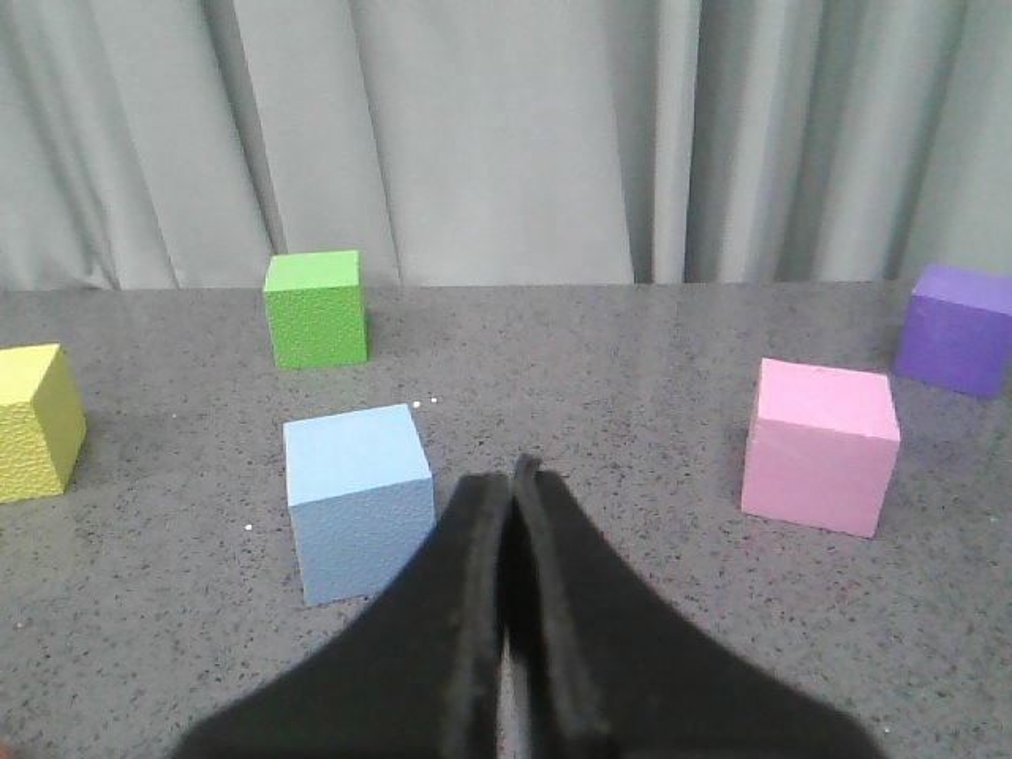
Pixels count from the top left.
Name the side of the green cube at pixel (313,299) where the purple cube at pixel (957,332) is, right or left.

right

From the camera's angle, does the green cube at pixel (313,299) head right if it's pushed at the purple cube at pixel (957,332)?

yes

In top-left-origin pixel coordinates, would checking whether the y of the smooth blue block at pixel (359,478) exceeds the y of the purple cube at pixel (957,332) return true?

yes

Suppose both were swapped for identical balls at the same spots. Which ball would appear larger, the smooth blue block at pixel (359,478) or the green cube at pixel (313,299)?

the smooth blue block

